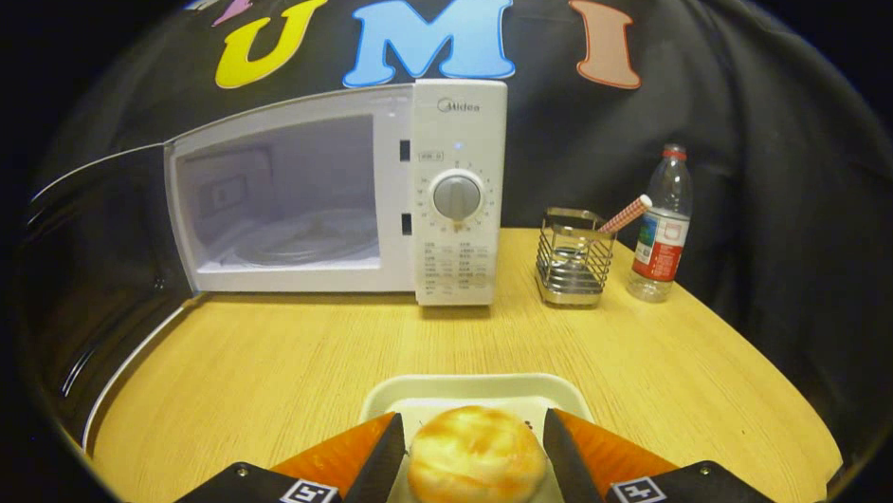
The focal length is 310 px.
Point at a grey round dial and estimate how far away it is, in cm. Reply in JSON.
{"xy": [457, 196], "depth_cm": 24.1}
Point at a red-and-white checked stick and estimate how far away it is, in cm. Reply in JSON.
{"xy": [625, 214], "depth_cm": 26.6}
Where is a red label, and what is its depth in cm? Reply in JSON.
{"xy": [663, 226], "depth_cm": 30.1}
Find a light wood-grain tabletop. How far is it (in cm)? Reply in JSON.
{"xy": [268, 368], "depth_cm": 22.7}
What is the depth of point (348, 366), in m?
0.240
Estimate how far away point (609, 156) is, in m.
0.509
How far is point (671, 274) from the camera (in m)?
0.326
